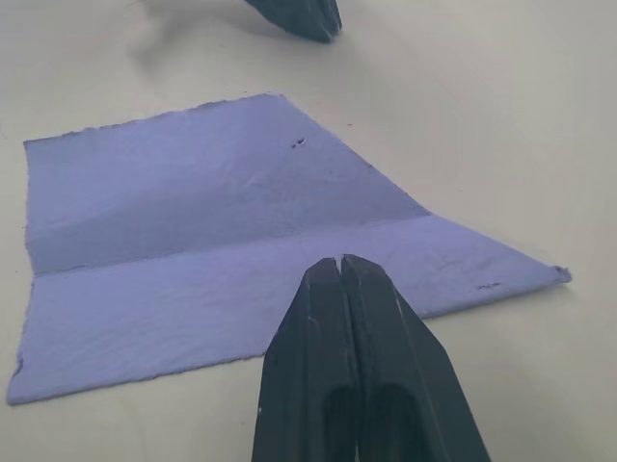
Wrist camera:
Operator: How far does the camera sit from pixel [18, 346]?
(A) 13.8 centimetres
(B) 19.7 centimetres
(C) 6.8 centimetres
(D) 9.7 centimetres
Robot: (D) 9.7 centimetres
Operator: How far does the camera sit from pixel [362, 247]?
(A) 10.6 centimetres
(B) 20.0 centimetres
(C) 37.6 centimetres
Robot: (A) 10.6 centimetres
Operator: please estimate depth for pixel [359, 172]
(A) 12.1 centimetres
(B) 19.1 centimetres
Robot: (A) 12.1 centimetres
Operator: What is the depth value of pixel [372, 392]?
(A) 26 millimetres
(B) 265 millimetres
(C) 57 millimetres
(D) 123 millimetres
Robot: (C) 57 millimetres
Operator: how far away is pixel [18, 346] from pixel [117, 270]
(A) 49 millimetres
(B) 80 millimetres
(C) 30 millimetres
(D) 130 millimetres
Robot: (C) 30 millimetres
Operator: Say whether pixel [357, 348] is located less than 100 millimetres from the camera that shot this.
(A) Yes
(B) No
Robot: (A) Yes
